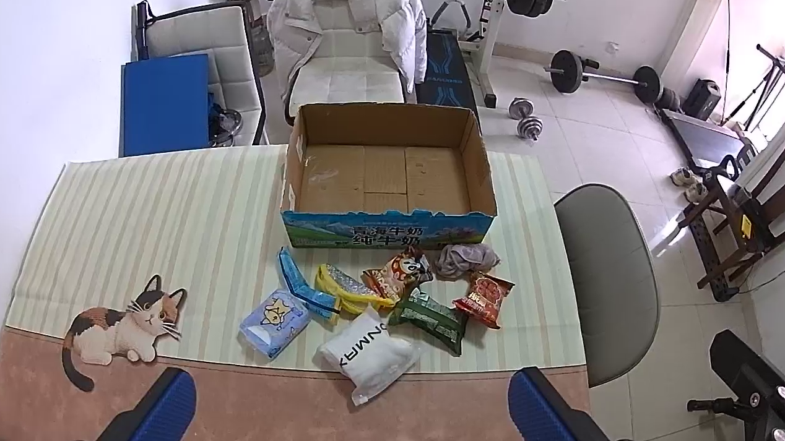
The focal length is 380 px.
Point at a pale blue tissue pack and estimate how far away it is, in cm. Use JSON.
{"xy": [274, 320], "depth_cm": 53.5}
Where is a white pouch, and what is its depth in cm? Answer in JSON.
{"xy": [370, 357], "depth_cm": 51.0}
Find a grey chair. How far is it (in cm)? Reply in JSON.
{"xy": [608, 283], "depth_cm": 56.1}
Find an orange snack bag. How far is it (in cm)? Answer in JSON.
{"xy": [399, 273], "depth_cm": 57.8}
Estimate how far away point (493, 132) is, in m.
1.71
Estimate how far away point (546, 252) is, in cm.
60.3
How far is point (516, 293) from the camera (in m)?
0.56
